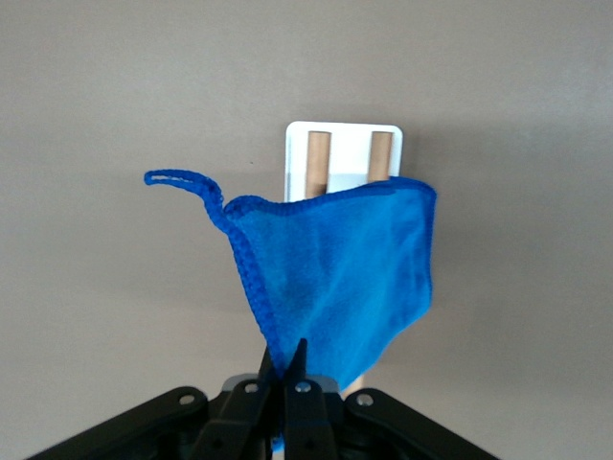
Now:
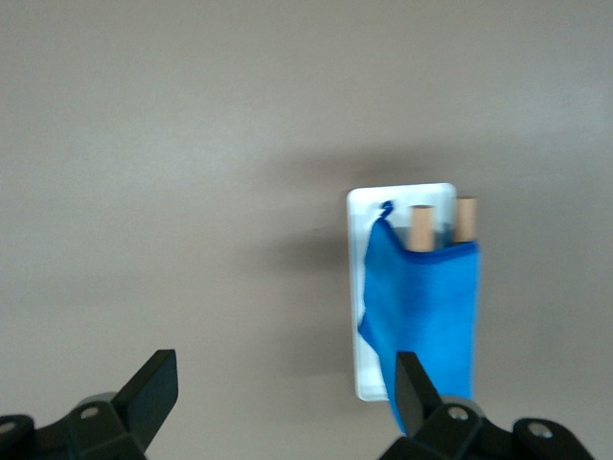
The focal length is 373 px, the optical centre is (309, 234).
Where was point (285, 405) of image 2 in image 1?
[212, 339]
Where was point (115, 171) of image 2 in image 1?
[45, 76]
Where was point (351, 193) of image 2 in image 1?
[289, 125]
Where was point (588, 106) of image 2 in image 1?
[569, 52]
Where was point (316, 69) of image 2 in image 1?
out of view
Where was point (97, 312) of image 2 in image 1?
[30, 224]
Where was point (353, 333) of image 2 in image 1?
hidden
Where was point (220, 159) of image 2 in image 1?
[155, 74]
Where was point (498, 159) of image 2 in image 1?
[457, 104]
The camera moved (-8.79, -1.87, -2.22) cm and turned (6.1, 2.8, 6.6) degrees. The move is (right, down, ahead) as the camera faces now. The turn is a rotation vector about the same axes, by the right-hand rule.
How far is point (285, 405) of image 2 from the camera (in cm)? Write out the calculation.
Match in image 1: (212, 339)
Lens distortion: small
Without the rotation = (212, 339) rotated by (-6.1, -2.8, -6.6) degrees = (204, 397)
Parallax in x = 204 - 285 = -81 px
Pixels from centre = 204 - 309 = -105 px
Depth = (focal length * move right - pixels from centre * move ahead) / parallax = (373 * (-8.79) - (-105) * (-2.22)) / (-81) = (-3278.67 - 233.1) / (-81) = -3511.77 / (-81) = 43.4 cm
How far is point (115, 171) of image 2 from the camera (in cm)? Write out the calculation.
Match in image 1: (45, 76)
Lens distortion: small
Without the rotation = (45, 76) rotated by (-6.1, -2.8, -6.6) degrees = (12, 148)
Parallax in x = 12 - 115 = -103 px
Pixels from centre = 12 - 309 = -297 px
Depth = (focal length * move right - pixels from centre * move ahead) / parallax = (373 * (-8.79) - (-297) * (-2.22)) / (-103) = (-3278.67 - 659.34) / (-103) = -3938.01 / (-103) = 38.2 cm
